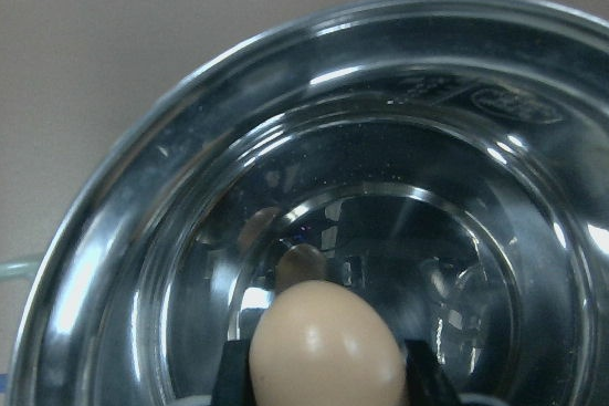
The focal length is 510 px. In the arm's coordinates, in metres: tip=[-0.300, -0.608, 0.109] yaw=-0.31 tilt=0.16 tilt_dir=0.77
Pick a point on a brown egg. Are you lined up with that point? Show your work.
Brown egg: at (327, 362)
Going straight down, the gripper lands at: (324, 371)
Gap right in the image ≈ -0.002 m
Gap up in the image ≈ 0.011 m
Image right, in the arm's axes = (cos(yaw), sin(yaw)) = (cos(-0.31), sin(-0.31)) = (0.952, -0.305)
Image up, in the arm's axes = (-sin(yaw), cos(yaw)) = (0.305, 0.952)
Move = gap right × image right + gap up × image up = -0.002 × (0.952, -0.305) + 0.011 × (0.305, 0.952) = (0.001, 0.011) m
New position = tip + move = (-0.300, -0.608) + (0.001, 0.011) = (-0.299, -0.597) m
Length of the move = √(0.001² + 0.011²) = 0.011 m
Lined up (within 0.02 m)? 0.011 < 0.02, so yes
